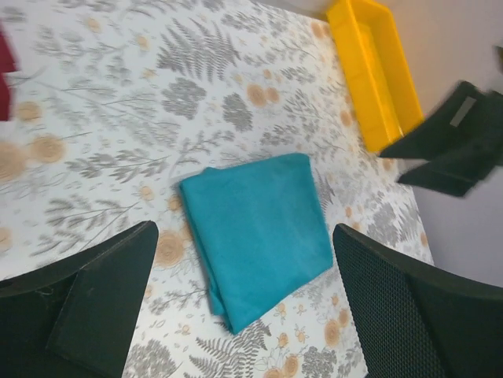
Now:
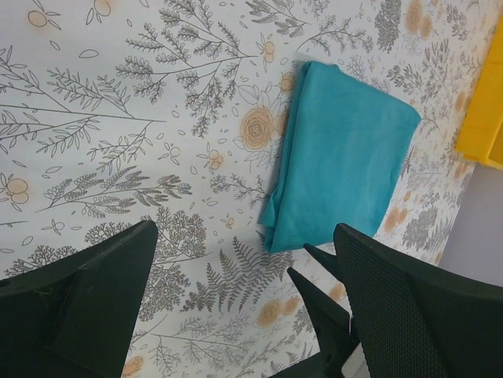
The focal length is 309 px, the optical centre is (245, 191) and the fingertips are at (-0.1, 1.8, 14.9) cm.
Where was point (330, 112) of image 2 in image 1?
[221, 203]
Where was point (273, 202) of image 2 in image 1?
[213, 293]
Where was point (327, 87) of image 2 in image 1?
[206, 188]
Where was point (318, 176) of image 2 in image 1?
[240, 252]
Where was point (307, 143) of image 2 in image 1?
[215, 236]
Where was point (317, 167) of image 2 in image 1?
[235, 247]
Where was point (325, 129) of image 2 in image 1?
[225, 217]
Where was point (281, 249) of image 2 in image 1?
[245, 325]
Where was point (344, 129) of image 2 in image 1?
[243, 206]
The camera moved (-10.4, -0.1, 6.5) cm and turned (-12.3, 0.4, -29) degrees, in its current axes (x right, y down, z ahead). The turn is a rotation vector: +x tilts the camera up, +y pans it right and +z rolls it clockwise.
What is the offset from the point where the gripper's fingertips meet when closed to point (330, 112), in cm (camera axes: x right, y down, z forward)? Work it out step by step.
In image 1: (221, 203)
Lens distortion: small
Corrected for the turn = (221, 203) rotated by (12.3, -0.4, 29) degrees = (232, 125)
Parallax in x = 232 - 330 = -98 px
Pixels from centre = 232 - 245 = -13 px
Depth = (focal length * move right - pixels from centre * move ahead) / parallax = (309 * (-10.4) - (-13) * 6.5) / (-98) = (-3213.6 - (-84.5)) / (-98) = -3129.1 / (-98) = 31.9 cm
Right of the camera = (x - centre x) * depth / focal length = (330 - 245) * 31.9 / 309 = 8.8 cm
Down from the camera = (y - centre y) * depth / focal length = (112 - 191) * 31.9 / 309 = -8.2 cm
From the fingertips = (right, down, depth) - fingertips = (8.8, -8.2, 31.9) - (-0.1, 1.8, 14.9) = (8.9, -10.0, 17.0) cm
Between the fingers? no
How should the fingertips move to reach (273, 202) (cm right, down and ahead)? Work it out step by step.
In image 1: (213, 293)
Lens distortion: small
Corrected for the turn = (213, 293) rotated by (12.3, -0.4, 29) degrees = (184, 199)
Parallax in x = 184 - 273 = -89 px
Pixels from centre = 184 - 245 = -61 px
Depth = (focal length * move right - pixels from centre * move ahead) / parallax = (309 * (-10.4) - (-61) * 6.5) / (-89) = (-3213.6 - (-396.5)) / (-89) = -2817.1 / (-89) = 31.7 cm
Right of the camera = (x - centre x) * depth / focal length = (273 - 245) * 31.7 / 309 = 2.9 cm
Down from the camera = (y - centre y) * depth / focal length = (202 - 191) * 31.7 / 309 = 1.1 cm
From the fingertips = (right, down, depth) - fingertips = (2.9, 1.1, 31.7) - (-0.1, 1.8, 14.9) = (3.0, -0.7, 16.8) cm
Between the fingers? no
